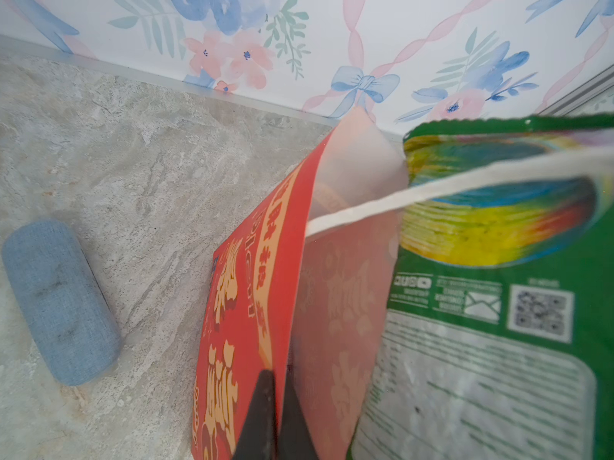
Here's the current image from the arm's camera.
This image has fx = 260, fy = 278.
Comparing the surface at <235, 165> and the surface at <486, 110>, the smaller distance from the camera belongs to the surface at <235, 165>.
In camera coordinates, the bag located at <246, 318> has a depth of 114 mm.
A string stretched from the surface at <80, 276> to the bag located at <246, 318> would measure 231 mm.
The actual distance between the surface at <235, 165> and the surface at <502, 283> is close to 393 mm.
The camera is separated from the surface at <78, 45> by 355 mm.
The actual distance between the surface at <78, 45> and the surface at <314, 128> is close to 402 mm.
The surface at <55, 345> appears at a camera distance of 206 mm.
